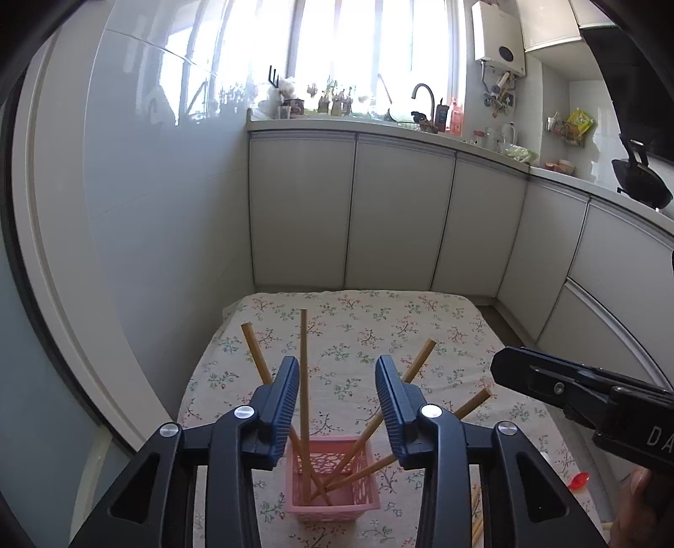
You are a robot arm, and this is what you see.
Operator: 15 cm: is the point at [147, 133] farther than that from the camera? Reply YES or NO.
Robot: YES
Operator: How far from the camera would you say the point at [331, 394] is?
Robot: Depth: 38.6 cm.
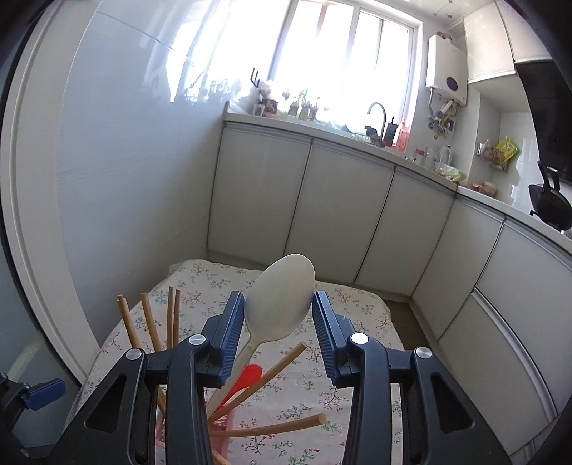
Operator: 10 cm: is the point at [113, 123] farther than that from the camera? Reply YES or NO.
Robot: YES
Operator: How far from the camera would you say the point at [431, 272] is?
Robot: Depth: 99.0 cm.
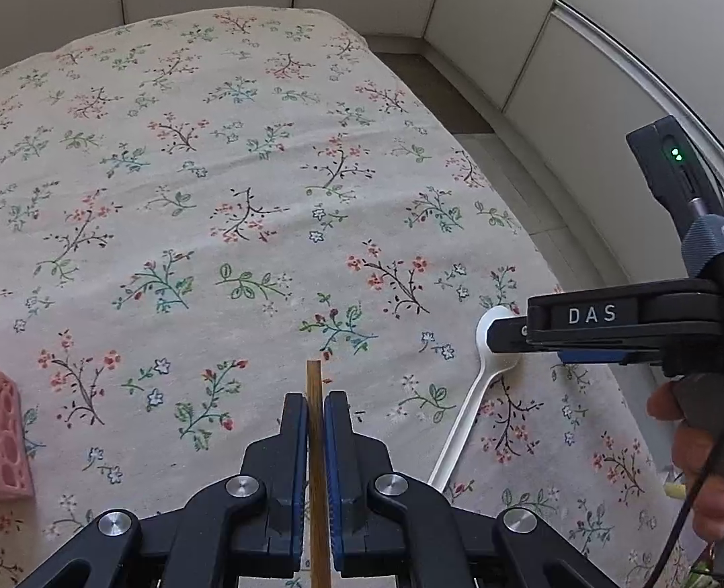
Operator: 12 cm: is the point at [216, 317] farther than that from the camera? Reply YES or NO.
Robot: YES
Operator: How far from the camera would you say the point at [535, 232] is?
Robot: Depth: 82.6 cm.
